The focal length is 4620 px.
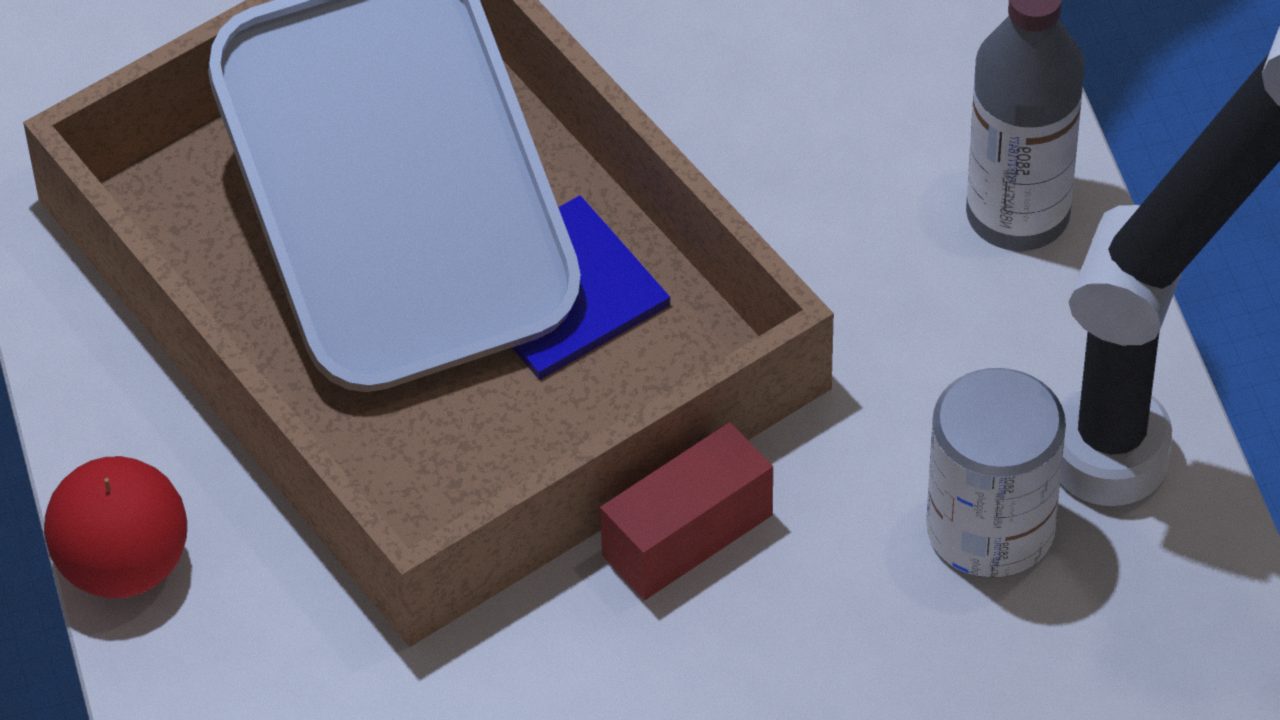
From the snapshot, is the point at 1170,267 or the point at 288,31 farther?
the point at 288,31

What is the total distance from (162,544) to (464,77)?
1.168 ft

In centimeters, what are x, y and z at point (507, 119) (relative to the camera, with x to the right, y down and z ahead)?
(-7.9, -14.3, 275.2)

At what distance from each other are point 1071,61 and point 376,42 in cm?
41.6

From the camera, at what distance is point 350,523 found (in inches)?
101.89

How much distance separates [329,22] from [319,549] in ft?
1.067

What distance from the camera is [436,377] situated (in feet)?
8.923

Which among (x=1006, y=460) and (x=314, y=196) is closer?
(x=1006, y=460)

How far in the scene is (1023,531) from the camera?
2596mm

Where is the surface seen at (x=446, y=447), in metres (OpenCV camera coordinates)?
(-0.113, 0.051, 2.690)

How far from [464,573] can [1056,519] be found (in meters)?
0.340

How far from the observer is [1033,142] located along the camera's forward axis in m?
2.686

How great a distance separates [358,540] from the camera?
8.503 feet

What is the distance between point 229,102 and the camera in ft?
8.916

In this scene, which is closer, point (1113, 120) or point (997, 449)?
point (997, 449)

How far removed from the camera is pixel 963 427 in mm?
2562

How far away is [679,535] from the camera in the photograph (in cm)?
260.4

